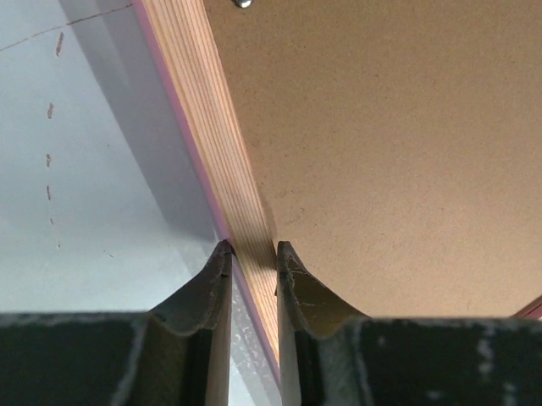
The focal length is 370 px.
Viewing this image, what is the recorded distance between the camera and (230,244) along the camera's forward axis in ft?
0.452

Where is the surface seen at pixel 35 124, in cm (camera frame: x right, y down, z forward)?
(-6.9, -2.3, 10.4)

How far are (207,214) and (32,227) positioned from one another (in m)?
0.060

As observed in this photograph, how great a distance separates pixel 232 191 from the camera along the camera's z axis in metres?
0.130

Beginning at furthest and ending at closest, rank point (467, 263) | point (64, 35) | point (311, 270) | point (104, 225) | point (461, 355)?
point (467, 263) → point (311, 270) → point (104, 225) → point (64, 35) → point (461, 355)

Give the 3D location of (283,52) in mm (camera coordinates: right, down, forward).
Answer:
(4, -52, 124)

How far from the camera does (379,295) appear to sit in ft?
0.684

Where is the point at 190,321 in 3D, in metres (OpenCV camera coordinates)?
(-0.016, 0.023, 0.071)

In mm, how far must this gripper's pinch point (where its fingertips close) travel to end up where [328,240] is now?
38

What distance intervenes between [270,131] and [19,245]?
93 millimetres

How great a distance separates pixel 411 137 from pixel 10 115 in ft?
0.499

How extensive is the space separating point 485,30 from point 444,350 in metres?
0.173

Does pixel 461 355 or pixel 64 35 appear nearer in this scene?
pixel 461 355

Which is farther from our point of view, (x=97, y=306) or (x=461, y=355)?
(x=97, y=306)

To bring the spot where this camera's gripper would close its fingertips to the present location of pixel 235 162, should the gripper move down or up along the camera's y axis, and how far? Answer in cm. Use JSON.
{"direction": "up", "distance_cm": 3.3}

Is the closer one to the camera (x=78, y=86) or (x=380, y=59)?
(x=78, y=86)

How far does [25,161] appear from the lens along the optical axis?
107 millimetres

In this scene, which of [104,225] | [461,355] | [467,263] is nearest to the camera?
[461,355]

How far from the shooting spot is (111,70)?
0.352 ft

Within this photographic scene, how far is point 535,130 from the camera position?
0.207 m

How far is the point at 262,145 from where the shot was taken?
0.135m

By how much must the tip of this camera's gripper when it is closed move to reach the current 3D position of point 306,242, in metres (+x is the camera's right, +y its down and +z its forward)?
(0.021, -0.001, 0.017)

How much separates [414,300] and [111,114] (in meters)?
0.201

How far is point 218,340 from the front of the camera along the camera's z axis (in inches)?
2.68

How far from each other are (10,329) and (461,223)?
0.739ft

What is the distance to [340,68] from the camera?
13.6 cm

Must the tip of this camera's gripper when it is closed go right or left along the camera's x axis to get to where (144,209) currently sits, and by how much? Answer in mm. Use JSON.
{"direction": "left", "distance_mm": 41}
